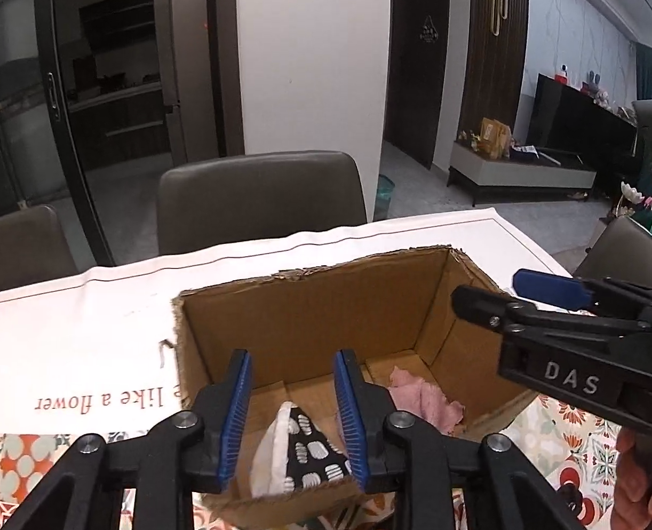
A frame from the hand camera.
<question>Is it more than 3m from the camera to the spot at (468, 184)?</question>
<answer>No.</answer>
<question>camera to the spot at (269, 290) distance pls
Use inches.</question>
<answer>Around 9.1in.</answer>
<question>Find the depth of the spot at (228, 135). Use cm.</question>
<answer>Around 115.2cm.</answer>
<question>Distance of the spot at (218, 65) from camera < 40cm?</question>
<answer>No.</answer>
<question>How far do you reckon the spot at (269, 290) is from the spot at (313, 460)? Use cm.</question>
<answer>Around 13.1cm.</answer>
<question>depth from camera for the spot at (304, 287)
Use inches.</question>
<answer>Around 9.6in.</answer>
